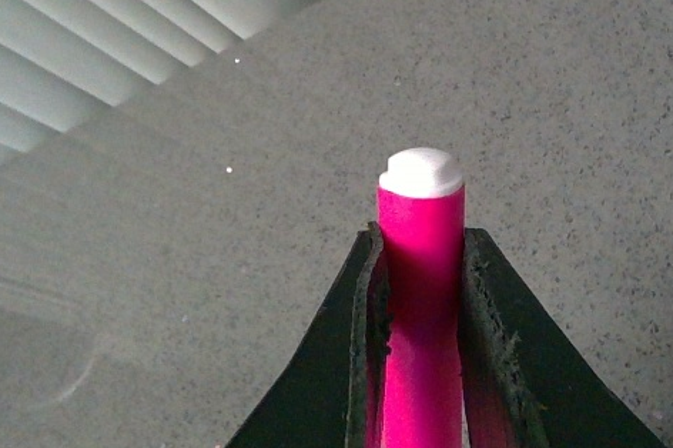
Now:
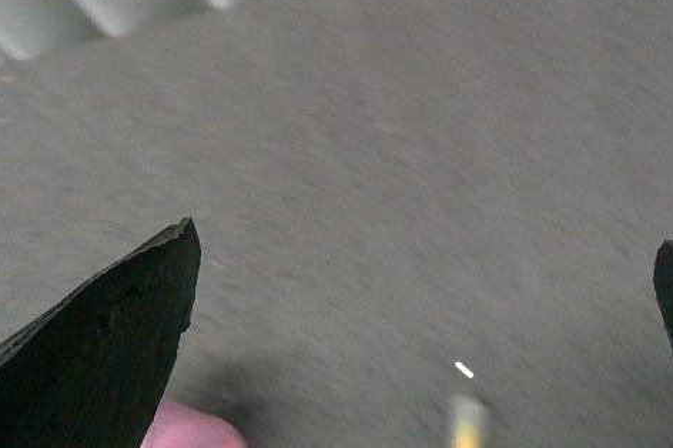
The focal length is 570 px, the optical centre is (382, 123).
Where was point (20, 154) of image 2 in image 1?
[280, 140]
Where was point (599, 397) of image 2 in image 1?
out of view
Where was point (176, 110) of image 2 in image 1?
[456, 58]
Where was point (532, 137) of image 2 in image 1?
out of view
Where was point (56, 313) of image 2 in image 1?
on the gripper
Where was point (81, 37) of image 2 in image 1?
[306, 2]
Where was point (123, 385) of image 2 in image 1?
on the gripper
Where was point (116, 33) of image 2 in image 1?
out of view
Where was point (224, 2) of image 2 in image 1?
out of view
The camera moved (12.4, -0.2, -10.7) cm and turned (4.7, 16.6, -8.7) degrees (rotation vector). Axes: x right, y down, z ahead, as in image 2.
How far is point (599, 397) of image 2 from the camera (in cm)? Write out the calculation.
In image 1: out of view, so can't triangulate
Depth: about 26.4 cm
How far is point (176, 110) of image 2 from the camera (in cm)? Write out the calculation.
In image 1: (456, 58)
Lens distortion: small
Without the rotation = (456, 58) rotated by (-4.7, -16.6, 8.7) degrees = (296, 104)
Parallax in x = 296 - 176 = 120 px
Pixels from centre = 296 - 382 = -86 px
Depth = (focal length * move right - pixels from centre * move ahead) / parallax = (570 * 12.4 - (-86) * (-10.7)) / 120 = (7068 - 920.2) / 120 = 6147.8 / 120 = 51.2 cm
